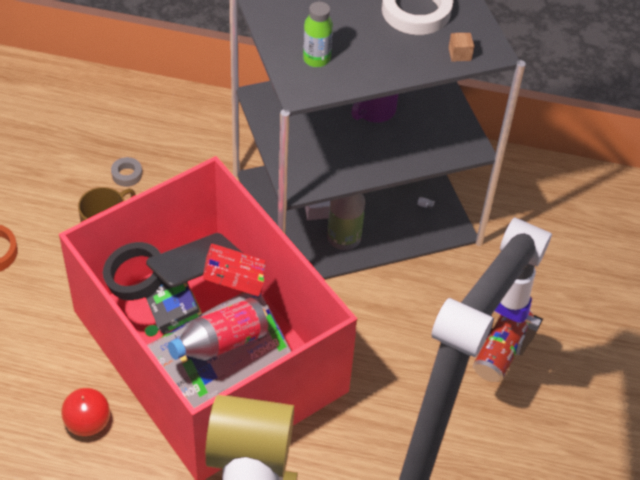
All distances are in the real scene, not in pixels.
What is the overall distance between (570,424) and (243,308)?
585 millimetres

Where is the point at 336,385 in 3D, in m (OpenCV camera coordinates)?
(0.027, 0.239, 2.081)

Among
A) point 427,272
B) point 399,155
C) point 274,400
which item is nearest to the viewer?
point 274,400

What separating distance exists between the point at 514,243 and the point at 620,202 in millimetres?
705

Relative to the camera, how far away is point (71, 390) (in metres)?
2.108

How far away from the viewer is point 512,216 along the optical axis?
2.375 meters

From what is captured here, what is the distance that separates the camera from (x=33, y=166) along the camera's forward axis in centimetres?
239.9

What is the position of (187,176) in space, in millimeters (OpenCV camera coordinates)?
(-222, -106, 2122)

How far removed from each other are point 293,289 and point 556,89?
1.591 metres

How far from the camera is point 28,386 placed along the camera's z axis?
83.03 inches

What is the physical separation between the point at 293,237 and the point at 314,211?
6.2 cm

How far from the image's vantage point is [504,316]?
2.073 meters

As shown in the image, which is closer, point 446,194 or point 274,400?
point 274,400

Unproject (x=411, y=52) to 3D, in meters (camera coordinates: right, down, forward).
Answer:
(0.142, -0.292, 1.972)

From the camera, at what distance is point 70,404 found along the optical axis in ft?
6.612

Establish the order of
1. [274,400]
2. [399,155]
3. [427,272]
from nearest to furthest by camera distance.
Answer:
[274,400] < [399,155] < [427,272]

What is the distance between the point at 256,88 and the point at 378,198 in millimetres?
328

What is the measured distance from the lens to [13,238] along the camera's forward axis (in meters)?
2.264

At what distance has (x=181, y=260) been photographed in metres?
2.065

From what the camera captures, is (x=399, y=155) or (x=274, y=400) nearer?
(x=274, y=400)

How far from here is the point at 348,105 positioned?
86.90 inches

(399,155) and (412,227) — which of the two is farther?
(412,227)

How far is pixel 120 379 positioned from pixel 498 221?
0.759 m
